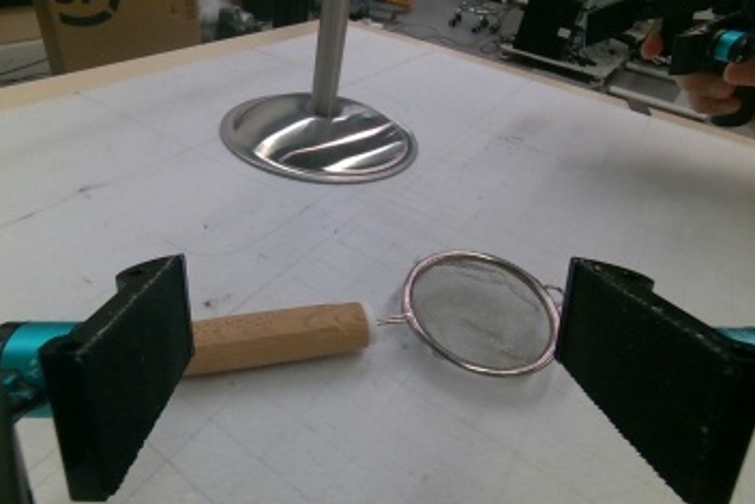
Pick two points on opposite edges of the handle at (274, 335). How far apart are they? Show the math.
Physical size ~ 2.1 cm
Edge pixels: (271, 311), (278, 364)
Size in pixels = sqrt((278 - 271)**2 + (364 - 311)**2) = 53 px
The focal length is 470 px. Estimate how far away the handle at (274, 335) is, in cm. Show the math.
Distance = focal length * physical size / size in pixels = 470 * 2.1 / 53 = 18.6 cm
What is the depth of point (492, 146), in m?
0.388
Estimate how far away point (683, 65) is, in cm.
27.7
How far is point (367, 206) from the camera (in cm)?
29.2
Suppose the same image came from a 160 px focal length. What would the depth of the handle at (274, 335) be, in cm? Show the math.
Distance = focal length * physical size / size in pixels = 160 * 2.1 / 53 = 6.3 cm
